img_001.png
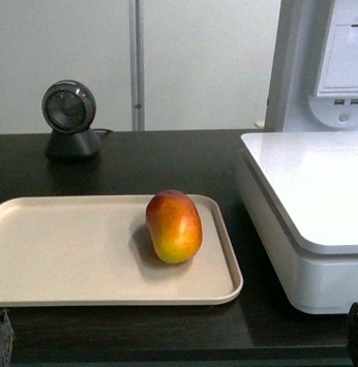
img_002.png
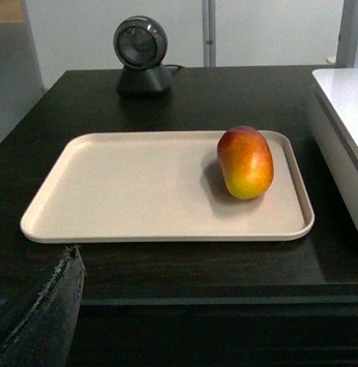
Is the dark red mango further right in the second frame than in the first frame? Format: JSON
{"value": "yes"}
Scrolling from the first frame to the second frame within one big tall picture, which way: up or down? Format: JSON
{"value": "down"}
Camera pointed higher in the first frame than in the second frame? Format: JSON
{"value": "yes"}
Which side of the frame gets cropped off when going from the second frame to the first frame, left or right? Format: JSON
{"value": "left"}
